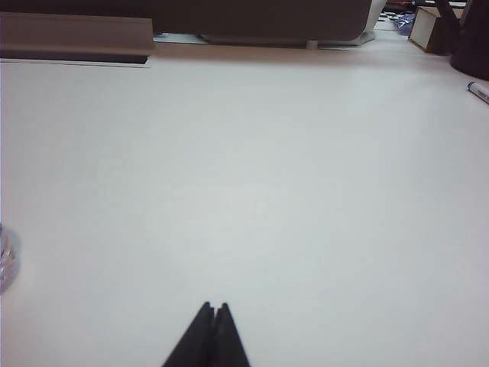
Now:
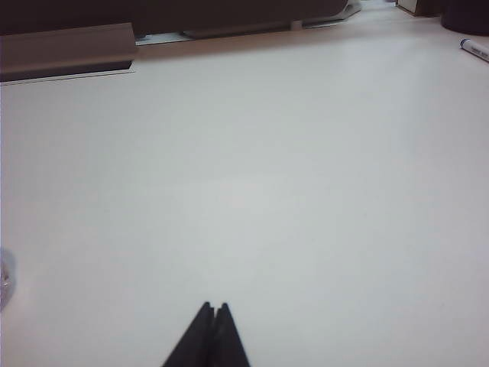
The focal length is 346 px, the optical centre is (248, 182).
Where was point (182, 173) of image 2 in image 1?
[192, 176]
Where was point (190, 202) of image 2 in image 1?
[200, 206]
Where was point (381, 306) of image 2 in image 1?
[382, 331]
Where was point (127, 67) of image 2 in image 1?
[143, 62]
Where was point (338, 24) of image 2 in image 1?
[351, 50]
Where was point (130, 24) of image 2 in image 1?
[150, 19]
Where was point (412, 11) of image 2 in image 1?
[424, 47]
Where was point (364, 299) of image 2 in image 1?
[366, 323]
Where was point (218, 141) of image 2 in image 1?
[229, 148]
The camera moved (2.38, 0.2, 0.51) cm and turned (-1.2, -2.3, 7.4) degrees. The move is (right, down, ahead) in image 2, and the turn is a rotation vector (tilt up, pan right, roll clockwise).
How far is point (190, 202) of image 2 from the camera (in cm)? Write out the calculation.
In image 1: (200, 206)
Lens distortion: small
Corrected for the turn = (200, 206) rotated by (1.2, 2.3, -7.4) degrees = (217, 204)
Disparity in x = 217 - 190 = 27 px
Pixels from centre = 217 - 248 = -31 px
Depth = (focal length * move right - pixels from centre * move ahead) / disparity = (346 * 2.38 - (-31) * 0.51) / 27 = (823.48 - (-15.81)) / 27 = 839.29 / 27 = 31.1 cm
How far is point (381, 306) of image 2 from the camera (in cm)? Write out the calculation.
In image 1: (382, 331)
Lens distortion: small
Corrected for the turn = (382, 331) rotated by (1.2, 2.3, -7.4) degrees = (415, 306)
Disparity in x = 415 - 381 = 34 px
Pixels from centre = 415 - 248 = 167 px
Depth = (focal length * move right - pixels from centre * move ahead) / disparity = (346 * 2.38 - 167 * 0.51) / 34 = (823.48 - 85.17) / 34 = 738.31 / 34 = 21.7 cm
